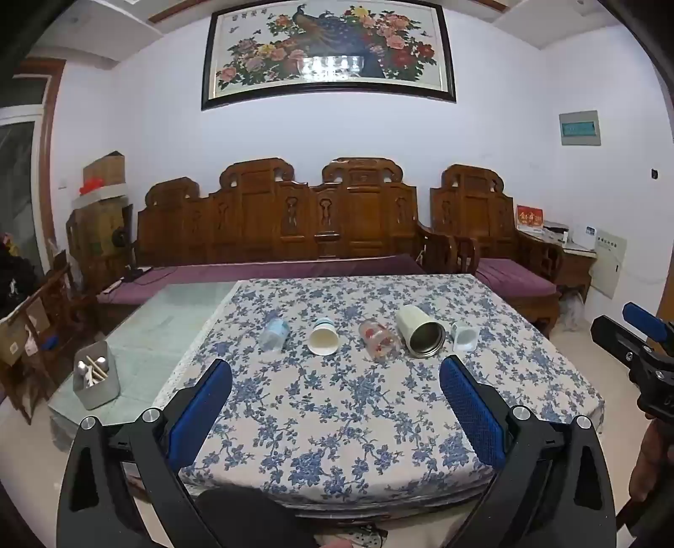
- Can you measure the cream metal tumbler @ (421, 331) to the point @ (323, 336)? No need to be exact. Use a full sentence.
- The straight-line distance between the cream metal tumbler @ (421, 331) and the point @ (323, 336) is 23 cm.
- Would you say the cream metal tumbler @ (421, 331) or the carved wooden sofa @ (278, 228) is farther from the camera? Use a full sentence.
- Between the cream metal tumbler @ (421, 331) and the carved wooden sofa @ (278, 228), the more distant from the lens is the carved wooden sofa.
- Tell me how far into the scene the point @ (323, 336) sits, measured from the camera. No need to be exact. Use a full sentence.
- The camera is separated from the point @ (323, 336) by 57 cm.
- Please determine how far apart the surface at (432, 116) and the carved wooden sofa @ (278, 228) are. No need to be exact. Use a full sentence.
- Between the surface at (432, 116) and the carved wooden sofa @ (278, 228), the distance is 132 cm.
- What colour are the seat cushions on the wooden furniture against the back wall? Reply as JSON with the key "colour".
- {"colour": "purple"}
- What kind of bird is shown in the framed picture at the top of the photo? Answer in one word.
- Peacock
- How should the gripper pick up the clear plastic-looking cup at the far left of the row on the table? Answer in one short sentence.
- Close the jaws gently around its sides so it doesn't get crushed or roll away.
